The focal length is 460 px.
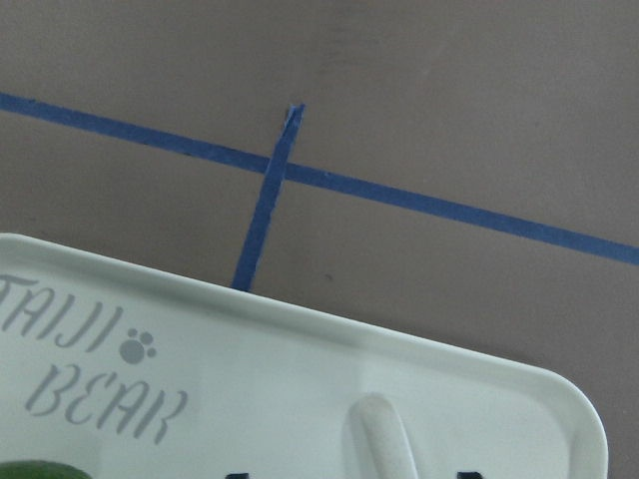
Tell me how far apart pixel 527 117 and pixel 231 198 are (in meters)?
0.173

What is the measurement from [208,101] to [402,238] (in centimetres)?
12.9

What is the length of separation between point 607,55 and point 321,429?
274 millimetres

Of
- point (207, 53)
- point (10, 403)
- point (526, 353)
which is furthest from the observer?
point (207, 53)

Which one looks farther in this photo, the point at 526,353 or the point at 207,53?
the point at 207,53

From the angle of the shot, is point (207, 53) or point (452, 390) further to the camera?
point (207, 53)

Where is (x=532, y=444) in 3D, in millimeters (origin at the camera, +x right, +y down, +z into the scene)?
(98, 93, 214)

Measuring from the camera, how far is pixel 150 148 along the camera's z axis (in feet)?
0.801

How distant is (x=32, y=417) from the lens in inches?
7.94

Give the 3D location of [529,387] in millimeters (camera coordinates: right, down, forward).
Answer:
(99, 69, 220)

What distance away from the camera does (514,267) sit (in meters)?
0.239

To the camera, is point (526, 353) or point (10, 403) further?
point (526, 353)

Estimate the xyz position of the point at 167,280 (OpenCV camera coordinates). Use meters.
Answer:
(-0.071, 0.018, 0.217)

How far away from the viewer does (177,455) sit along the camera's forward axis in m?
0.203

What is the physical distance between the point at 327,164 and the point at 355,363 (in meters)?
0.104

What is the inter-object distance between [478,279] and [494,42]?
0.147 metres

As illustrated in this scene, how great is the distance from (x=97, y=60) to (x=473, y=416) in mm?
270

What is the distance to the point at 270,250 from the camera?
23.3 cm

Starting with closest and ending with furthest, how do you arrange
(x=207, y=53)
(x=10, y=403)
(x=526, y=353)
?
(x=10, y=403) < (x=526, y=353) < (x=207, y=53)

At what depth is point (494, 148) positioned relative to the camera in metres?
0.258

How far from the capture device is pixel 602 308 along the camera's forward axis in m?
0.236

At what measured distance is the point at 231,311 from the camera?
8.67 inches

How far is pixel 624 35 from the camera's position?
0.287 meters
